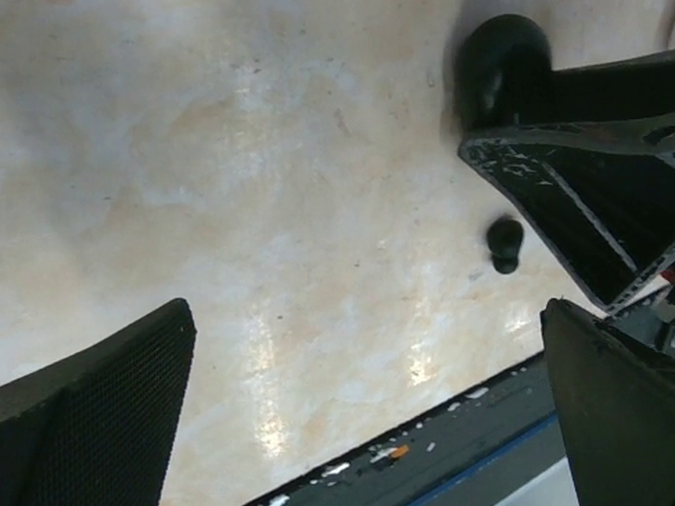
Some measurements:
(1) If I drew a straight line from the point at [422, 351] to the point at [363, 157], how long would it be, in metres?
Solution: My estimate is 0.115 metres.
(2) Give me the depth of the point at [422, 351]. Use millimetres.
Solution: The point at [422, 351] sits about 290 millimetres away.
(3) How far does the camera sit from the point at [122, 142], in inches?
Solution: About 6.6 inches from the camera.
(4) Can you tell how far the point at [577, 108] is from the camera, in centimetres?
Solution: 22.5 centimetres.
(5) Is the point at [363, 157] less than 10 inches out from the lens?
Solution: yes
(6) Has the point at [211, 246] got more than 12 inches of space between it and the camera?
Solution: no
